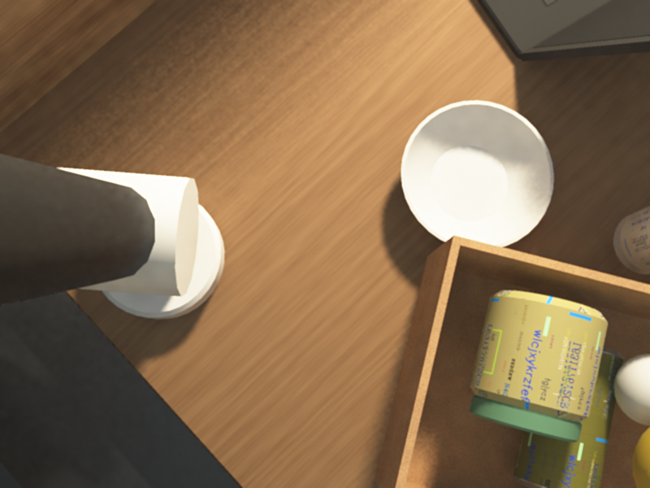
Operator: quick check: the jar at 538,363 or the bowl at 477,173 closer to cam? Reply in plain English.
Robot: Of the jar at 538,363 and the bowl at 477,173, the camera is closer to the jar.
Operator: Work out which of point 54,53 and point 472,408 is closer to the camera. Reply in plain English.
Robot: Of point 54,53 and point 472,408, nearest the camera position is point 472,408.
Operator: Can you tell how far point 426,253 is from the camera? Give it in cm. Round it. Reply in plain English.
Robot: Point 426,253 appears at a camera distance of 65 centimeters.
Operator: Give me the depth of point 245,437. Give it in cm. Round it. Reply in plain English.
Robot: Point 245,437 has a depth from the camera of 62 centimeters.
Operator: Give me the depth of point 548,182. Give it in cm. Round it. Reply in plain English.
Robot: The camera's distance to point 548,182 comes out to 62 centimeters.
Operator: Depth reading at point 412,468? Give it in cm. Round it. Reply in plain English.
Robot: The camera's distance to point 412,468 comes out to 61 centimeters.
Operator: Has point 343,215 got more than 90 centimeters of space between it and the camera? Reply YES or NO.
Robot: NO
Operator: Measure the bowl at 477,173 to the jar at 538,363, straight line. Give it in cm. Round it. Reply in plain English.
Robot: The jar at 538,363 lies at a distance from the bowl at 477,173 of about 21 centimeters.
